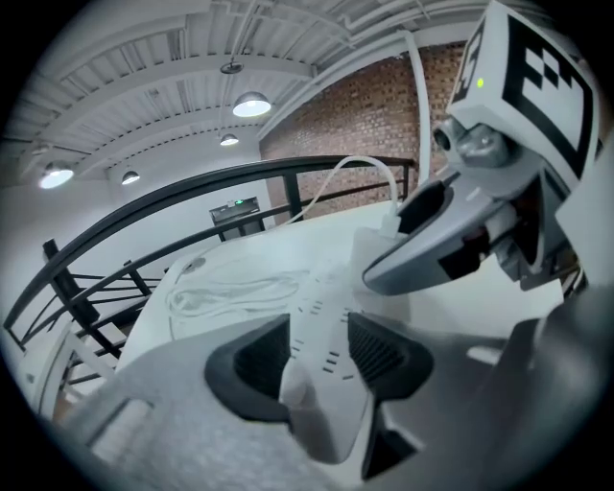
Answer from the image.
Question: Determine whether the power strip @ (321, 317) or the surface at (210, 165) is closer to the camera.
1: the power strip @ (321, 317) 2: the surface at (210, 165)
Answer: 1

Question: Determine whether the surface at (287, 121) or the surface at (340, 378) is closer to the camera.
1: the surface at (287, 121) 2: the surface at (340, 378)
Answer: 2

Question: Determine whether the surface at (223, 276) or the surface at (414, 160) is closer to the camera.
1: the surface at (414, 160) 2: the surface at (223, 276)
Answer: 2

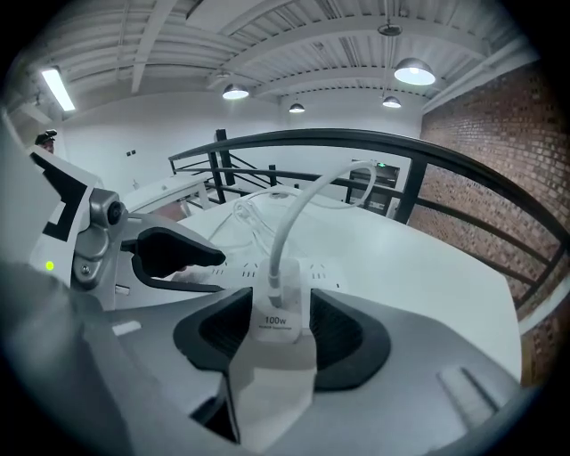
Question: Determine whether the white charger @ (277, 325) or the surface at (396, 142) is closer to the camera.
1: the surface at (396, 142) 2: the white charger @ (277, 325)
Answer: 2

Question: Determine whether the surface at (377, 182) or the surface at (342, 264) is closer to the camera.
1: the surface at (377, 182) 2: the surface at (342, 264)
Answer: 2

Question: Determine whether the surface at (379, 262) or the surface at (287, 183) is closer to the camera.
1: the surface at (287, 183) 2: the surface at (379, 262)
Answer: 2

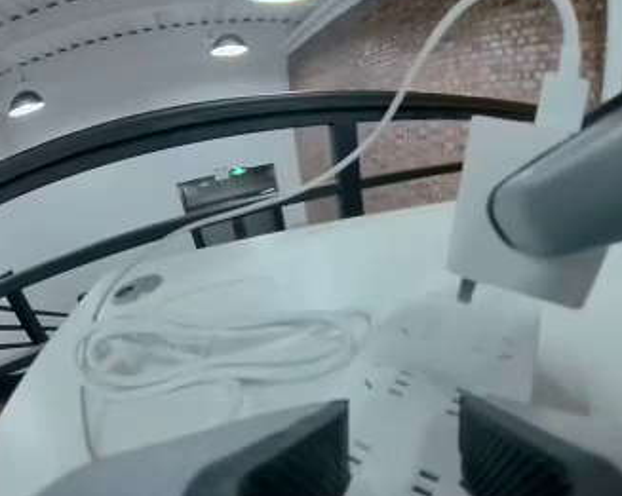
Question: Determine whether the surface at (187, 354) or the white power strip @ (428, 365) is closer to the camera.
1: the white power strip @ (428, 365) 2: the surface at (187, 354)
Answer: 1

Question: Determine whether the surface at (299, 438) or the surface at (600, 38) is closer to the camera.
1: the surface at (299, 438) 2: the surface at (600, 38)
Answer: 1

Question: Determine whether the surface at (210, 189) or the surface at (179, 90) is closer to the camera.
1: the surface at (210, 189) 2: the surface at (179, 90)
Answer: 2

